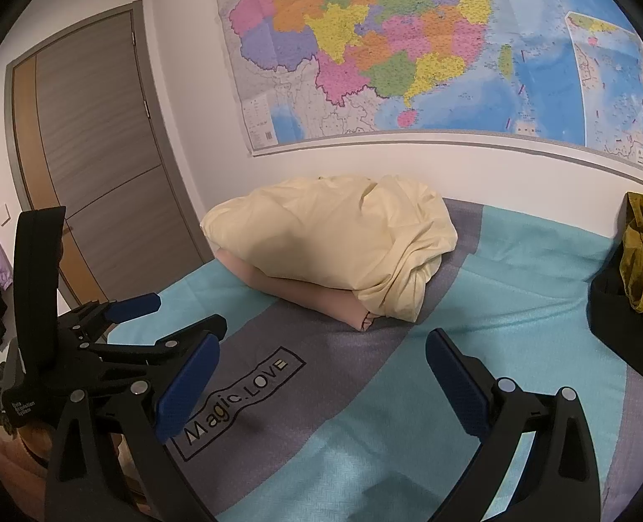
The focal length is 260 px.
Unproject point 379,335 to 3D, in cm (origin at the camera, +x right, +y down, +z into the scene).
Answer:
(5.8, 7.5, 25.0)

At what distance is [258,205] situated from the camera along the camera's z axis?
0.382 m

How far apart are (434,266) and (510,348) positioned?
0.406ft

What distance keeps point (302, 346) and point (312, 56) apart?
478mm

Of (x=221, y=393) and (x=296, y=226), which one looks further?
(x=296, y=226)

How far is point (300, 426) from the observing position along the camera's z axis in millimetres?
185

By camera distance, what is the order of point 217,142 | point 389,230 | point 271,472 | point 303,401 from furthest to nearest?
point 217,142 → point 389,230 → point 303,401 → point 271,472

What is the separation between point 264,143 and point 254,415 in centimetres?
61.8

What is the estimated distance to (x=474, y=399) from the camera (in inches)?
2.48

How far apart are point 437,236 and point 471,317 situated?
0.311 ft

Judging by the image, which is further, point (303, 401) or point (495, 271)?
point (495, 271)

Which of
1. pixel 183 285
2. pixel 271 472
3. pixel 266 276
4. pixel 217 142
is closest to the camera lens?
pixel 271 472

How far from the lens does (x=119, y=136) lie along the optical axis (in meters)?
0.893

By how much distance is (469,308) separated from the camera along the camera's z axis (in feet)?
0.792

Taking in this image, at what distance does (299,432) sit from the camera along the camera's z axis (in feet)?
0.591

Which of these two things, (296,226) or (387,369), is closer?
(387,369)

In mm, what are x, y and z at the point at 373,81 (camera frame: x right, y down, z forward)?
(82, -283, 331)

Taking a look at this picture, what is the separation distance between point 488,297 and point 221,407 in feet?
1.002

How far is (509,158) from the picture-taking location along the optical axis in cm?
25.5

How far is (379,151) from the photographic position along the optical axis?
1.332 feet

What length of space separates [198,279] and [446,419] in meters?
0.427

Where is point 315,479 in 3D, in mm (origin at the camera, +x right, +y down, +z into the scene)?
(-4, 162, 141)

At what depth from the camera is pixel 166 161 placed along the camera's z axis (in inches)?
44.39
